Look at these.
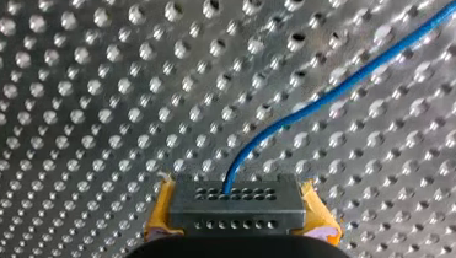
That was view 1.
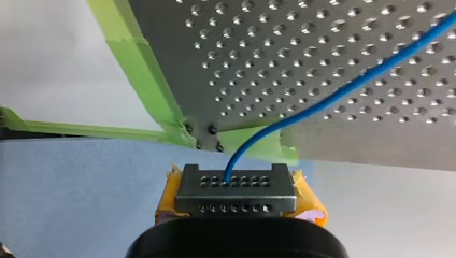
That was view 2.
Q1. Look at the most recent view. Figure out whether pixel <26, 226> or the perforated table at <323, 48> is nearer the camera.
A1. The perforated table at <323, 48> is nearer.

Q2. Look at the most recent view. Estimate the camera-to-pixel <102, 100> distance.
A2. The camera is 38.2cm from pixel <102, 100>.

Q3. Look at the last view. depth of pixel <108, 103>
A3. Pixel <108, 103> sits about 38.5cm away.

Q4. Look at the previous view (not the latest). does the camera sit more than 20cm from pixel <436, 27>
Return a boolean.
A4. False

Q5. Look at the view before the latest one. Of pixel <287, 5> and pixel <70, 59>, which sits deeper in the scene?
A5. Pixel <70, 59> is the farther one.

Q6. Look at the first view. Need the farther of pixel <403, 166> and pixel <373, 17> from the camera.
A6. The farther one is pixel <403, 166>.

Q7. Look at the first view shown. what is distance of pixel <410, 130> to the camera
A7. Approximately 20.0cm.

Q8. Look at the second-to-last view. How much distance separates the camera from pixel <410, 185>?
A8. 21.9cm or so.

